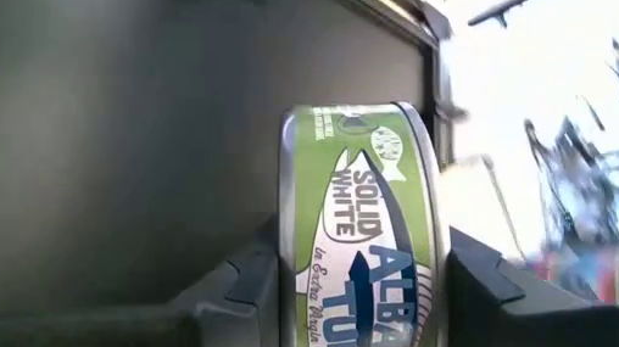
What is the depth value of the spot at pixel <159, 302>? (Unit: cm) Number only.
33.6
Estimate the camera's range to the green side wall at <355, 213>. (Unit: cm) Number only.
7.9
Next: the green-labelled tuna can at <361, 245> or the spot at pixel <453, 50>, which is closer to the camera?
green-labelled tuna can at <361, 245>
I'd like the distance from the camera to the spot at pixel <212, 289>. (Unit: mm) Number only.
65
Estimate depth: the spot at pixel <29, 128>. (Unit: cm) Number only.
30.0
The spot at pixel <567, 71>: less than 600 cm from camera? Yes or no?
Yes
